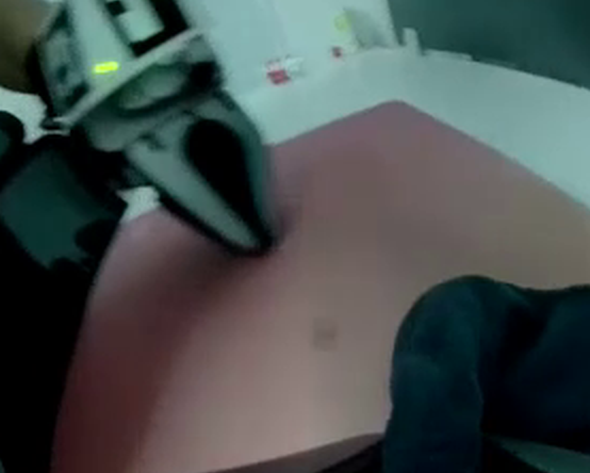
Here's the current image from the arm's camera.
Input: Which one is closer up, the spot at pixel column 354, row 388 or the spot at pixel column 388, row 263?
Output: The spot at pixel column 354, row 388.
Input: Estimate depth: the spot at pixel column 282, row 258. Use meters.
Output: About 0.234 m.
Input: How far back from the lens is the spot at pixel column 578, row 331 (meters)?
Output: About 0.073 m.
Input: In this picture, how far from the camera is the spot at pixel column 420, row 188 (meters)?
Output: About 0.226 m.
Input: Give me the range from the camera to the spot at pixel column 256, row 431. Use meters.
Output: About 0.138 m.
